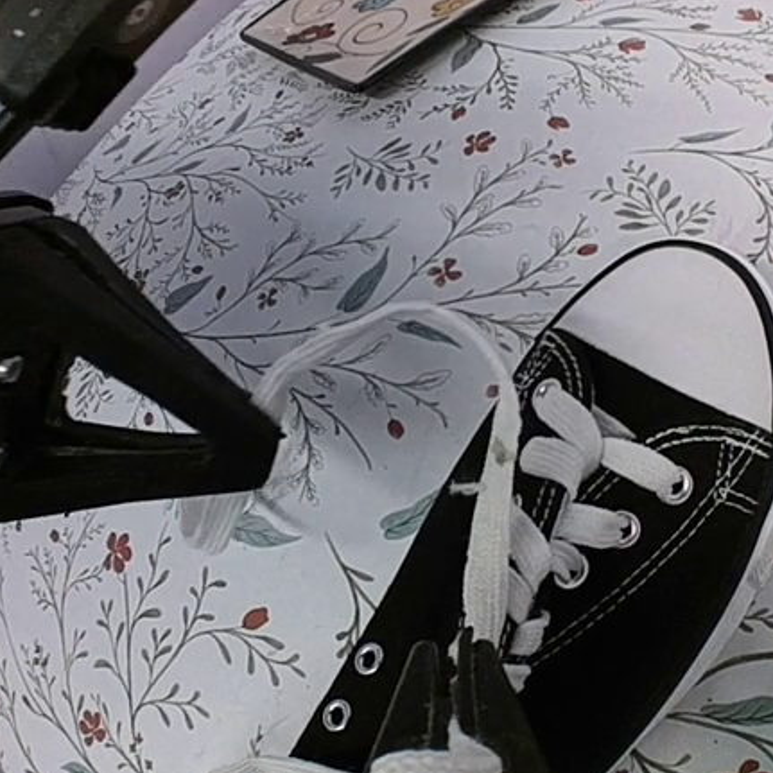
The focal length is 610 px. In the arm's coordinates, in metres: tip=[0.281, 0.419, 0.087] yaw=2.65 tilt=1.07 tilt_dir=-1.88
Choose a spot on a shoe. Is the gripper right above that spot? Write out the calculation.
Shoe: pixel (601, 533)
Where the gripper would land: (526, 678)
Offset right in the image ≈ 0.023 m
Offset up in the image ≈ 0.032 m
Image right, in the arm's axes = (cos(yaw), sin(yaw)) = (cos(2.65), sin(2.65)) = (-0.882, 0.472)
Image up, in the arm's axes = (-sin(yaw), cos(yaw)) = (-0.472, -0.882)
Move = offset right × image right + offset up × image up = 0.023 × (-0.882, 0.472) + 0.032 × (-0.472, -0.882) = (-0.035, -0.017) m
Goal = tip + move = (0.281, 0.419) + (-0.035, -0.017) = (0.246, 0.402) m
Length of the move = √((-0.035)² + (-0.017)²) = 0.039 m
Lined up (within 0.02 m)? 0.039 ≥ 0.02, so no
